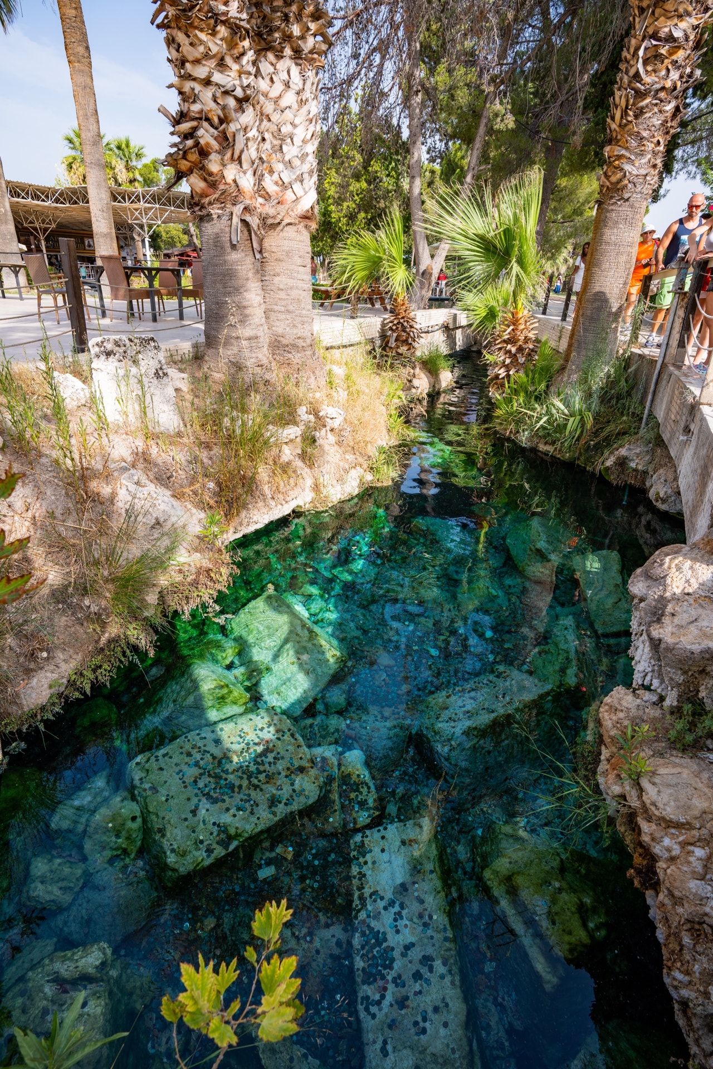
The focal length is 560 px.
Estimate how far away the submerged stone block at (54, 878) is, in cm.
253.3
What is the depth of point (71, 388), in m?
4.559
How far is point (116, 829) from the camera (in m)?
2.732
